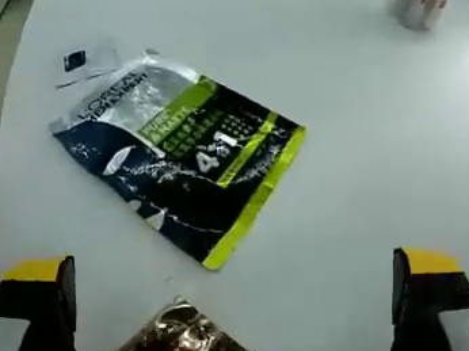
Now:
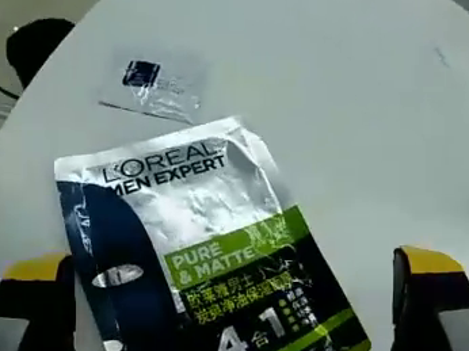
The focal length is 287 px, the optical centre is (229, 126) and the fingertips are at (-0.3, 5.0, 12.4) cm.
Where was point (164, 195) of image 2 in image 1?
[121, 106]
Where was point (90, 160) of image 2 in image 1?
[68, 115]
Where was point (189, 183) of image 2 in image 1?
[132, 93]
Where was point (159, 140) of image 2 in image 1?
[103, 85]
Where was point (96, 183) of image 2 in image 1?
[78, 123]
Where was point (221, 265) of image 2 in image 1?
[173, 122]
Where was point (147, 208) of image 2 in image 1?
[114, 116]
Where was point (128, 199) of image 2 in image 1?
[101, 119]
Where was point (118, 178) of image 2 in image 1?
[89, 113]
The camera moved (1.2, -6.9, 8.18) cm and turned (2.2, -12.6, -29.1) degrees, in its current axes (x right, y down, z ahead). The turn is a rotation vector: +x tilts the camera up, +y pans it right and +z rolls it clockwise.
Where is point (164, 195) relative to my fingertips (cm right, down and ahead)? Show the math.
Match in image 1: (121, 106)
Lens distortion: too large to triangulate
Depth ≈ 14.0 cm
Right of the camera ≈ -3.3 cm
Down from the camera ≈ 3.5 cm
Offset = (right, down, depth) − fingertips = (-3.3, 3.5, 14.0) − (-0.3, 5.0, 12.4) = (-3.0, -1.5, 1.6) cm
Between the fingers? no
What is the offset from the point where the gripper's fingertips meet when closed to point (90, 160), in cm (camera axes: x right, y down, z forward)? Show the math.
Match in image 1: (68, 115)
Lens distortion: too large to triangulate
Depth ≈ 14.3 cm
Right of the camera ≈ -7.6 cm
Down from the camera ≈ 1.9 cm
Offset = (right, down, depth) − fingertips = (-7.6, 1.9, 14.3) − (-0.3, 5.0, 12.4) = (-7.3, -3.1, 1.9) cm
Between the fingers? no
